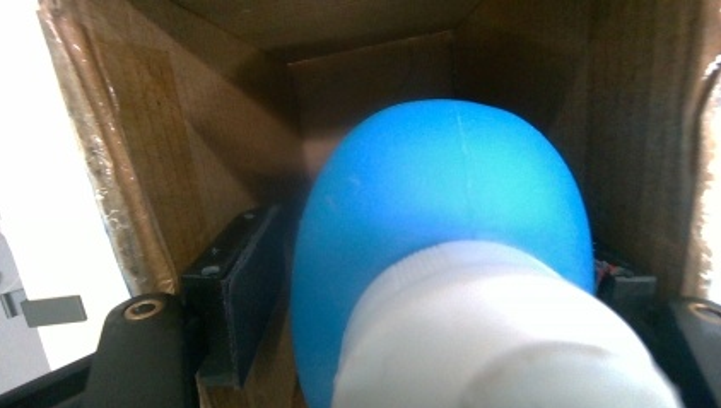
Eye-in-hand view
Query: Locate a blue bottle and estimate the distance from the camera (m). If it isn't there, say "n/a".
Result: [443, 231], 0.067 m
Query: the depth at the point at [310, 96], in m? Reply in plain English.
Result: Judging by eye, the point at [310, 96] is 0.213 m from the camera.
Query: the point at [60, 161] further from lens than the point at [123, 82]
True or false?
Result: True
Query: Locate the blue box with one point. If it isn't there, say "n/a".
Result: n/a
